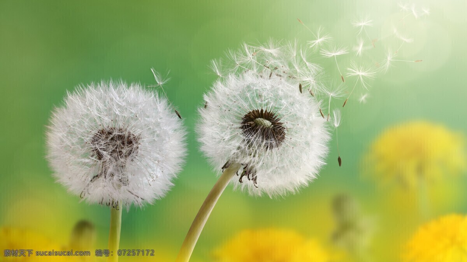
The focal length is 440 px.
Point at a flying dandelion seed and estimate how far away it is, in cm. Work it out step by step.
Pixel: (360, 76)
Endpoints: (343, 107), (364, 67)
Apparent size = sqrt((364 - 343)**2 + (107 - 67)**2) = 45 px
Actual size ~ 1.5 cm
Depth = focal length * actual size / apparent size = 440 * 1.5 / 45 = 14.7 cm
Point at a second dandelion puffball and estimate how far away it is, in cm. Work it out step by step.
Pixel: (116, 143)
Endpoints: (47, 131), (184, 156)
Apparent size = sqrt((184 - 47)**2 + (156 - 131)**2) = 139 px
Actual size ~ 4.3 cm
Depth = focal length * actual size / apparent size = 440 * 4.3 / 139 = 13.6 cm
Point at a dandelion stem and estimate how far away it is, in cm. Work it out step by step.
Pixel: (205, 212)
Endpoints: (178, 261), (233, 163)
Apparent size = sqrt((233 - 178)**2 + (261 - 163)**2) = 112 px
Actual size ~ 3.6 cm
Depth = focal length * actual size / apparent size = 440 * 3.6 / 112 = 14.1 cm
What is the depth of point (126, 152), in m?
0.132
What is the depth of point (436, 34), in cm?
15.0
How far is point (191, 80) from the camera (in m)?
0.148
